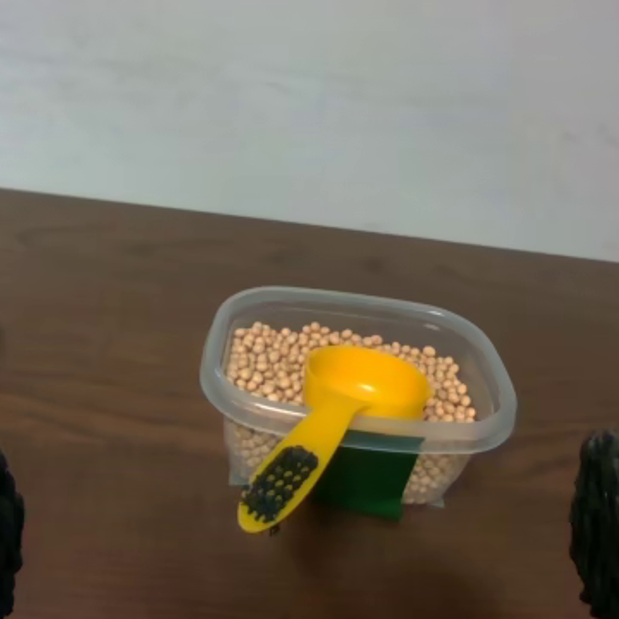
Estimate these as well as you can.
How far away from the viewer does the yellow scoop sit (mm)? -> 312 millimeters
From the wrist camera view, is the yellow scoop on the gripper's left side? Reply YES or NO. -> NO
